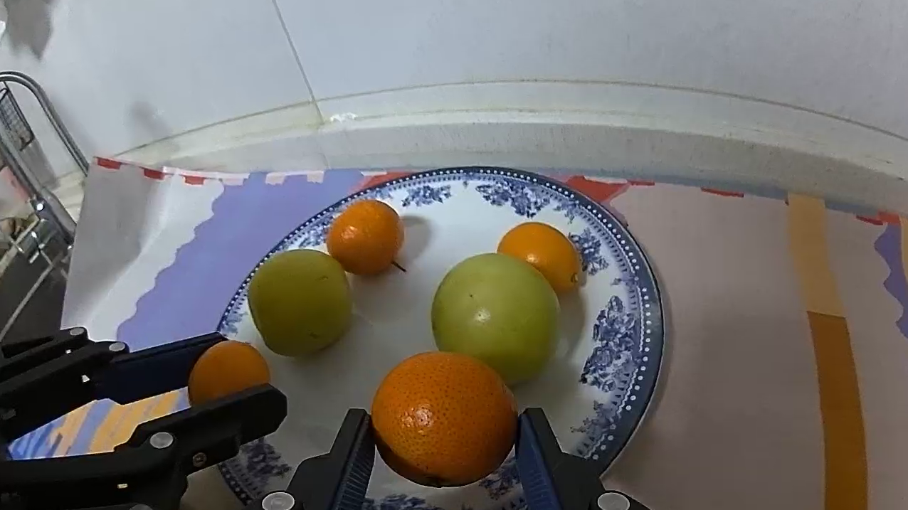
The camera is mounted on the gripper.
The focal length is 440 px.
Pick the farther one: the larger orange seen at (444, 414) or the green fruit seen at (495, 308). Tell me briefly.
The green fruit is deeper.
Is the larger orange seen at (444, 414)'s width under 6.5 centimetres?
Yep.
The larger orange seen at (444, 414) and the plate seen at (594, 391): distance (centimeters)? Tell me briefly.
About 7.3 centimetres.
